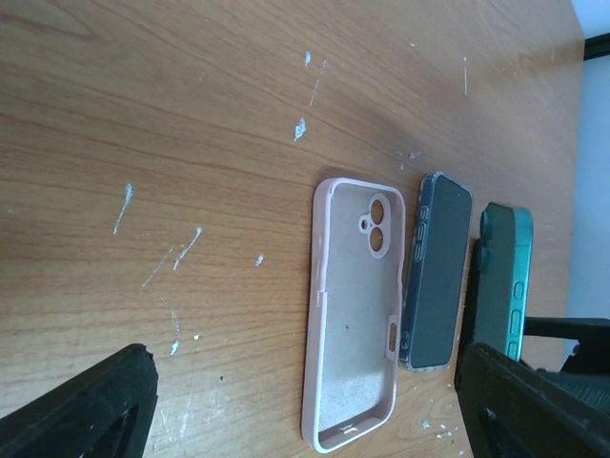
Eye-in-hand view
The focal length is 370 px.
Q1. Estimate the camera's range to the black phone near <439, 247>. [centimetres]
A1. roughly 29 cm

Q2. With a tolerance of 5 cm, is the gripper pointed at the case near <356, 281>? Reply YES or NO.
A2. NO

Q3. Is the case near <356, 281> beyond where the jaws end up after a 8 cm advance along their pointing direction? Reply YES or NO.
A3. YES

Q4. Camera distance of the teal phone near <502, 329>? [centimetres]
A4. roughly 23 cm

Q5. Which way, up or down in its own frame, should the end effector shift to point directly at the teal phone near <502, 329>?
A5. down

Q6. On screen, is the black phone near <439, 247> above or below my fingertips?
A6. above

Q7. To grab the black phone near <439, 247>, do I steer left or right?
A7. right

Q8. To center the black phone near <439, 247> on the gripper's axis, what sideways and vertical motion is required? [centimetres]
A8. right by 10 cm, down by 6 cm

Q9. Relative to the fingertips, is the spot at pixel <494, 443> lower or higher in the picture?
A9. lower

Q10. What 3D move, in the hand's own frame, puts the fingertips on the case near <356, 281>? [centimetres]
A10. right by 3 cm, down by 5 cm, forward by 12 cm

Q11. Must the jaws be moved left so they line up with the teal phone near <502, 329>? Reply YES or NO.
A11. NO

